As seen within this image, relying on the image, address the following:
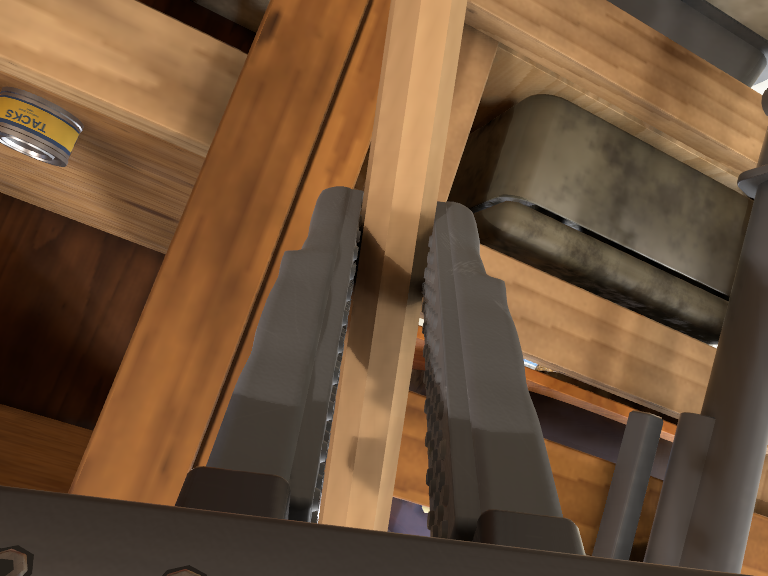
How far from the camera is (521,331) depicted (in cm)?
65.5

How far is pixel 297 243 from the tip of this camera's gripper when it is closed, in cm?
33.5

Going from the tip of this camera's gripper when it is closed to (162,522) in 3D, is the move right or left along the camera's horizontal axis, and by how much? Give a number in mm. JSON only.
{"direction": "left", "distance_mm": 24}

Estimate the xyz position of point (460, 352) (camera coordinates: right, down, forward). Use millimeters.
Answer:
(13, 11, 108)

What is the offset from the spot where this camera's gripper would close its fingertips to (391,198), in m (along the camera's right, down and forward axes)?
(-0.001, -0.003, -0.024)

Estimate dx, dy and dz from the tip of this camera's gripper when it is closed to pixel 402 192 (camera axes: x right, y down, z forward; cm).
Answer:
(0.2, -0.5, -2.3)

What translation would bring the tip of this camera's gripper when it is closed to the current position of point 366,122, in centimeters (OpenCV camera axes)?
(-1.7, -11.9, 35.2)

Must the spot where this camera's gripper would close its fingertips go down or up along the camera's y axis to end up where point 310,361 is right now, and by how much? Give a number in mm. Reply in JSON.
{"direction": "down", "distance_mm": 29}

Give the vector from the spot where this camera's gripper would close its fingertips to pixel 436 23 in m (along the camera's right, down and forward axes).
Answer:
(0.009, -0.042, -0.026)

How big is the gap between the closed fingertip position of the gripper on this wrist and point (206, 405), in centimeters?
34.2

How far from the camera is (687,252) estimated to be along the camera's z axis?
2.837 ft

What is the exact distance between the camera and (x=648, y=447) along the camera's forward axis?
654 millimetres

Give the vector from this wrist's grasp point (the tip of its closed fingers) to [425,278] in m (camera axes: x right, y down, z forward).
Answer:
(0.007, 0.015, -0.018)

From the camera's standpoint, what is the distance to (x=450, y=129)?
2.259 ft

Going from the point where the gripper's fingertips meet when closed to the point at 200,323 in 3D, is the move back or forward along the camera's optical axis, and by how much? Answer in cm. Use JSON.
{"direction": "forward", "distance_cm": 30.0}

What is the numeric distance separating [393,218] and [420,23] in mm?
43

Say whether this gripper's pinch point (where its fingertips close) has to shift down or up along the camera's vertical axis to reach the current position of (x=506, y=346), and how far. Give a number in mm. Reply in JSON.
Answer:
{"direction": "down", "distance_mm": 27}

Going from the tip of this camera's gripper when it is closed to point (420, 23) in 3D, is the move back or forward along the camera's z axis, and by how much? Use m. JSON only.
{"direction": "back", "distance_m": 0.027}
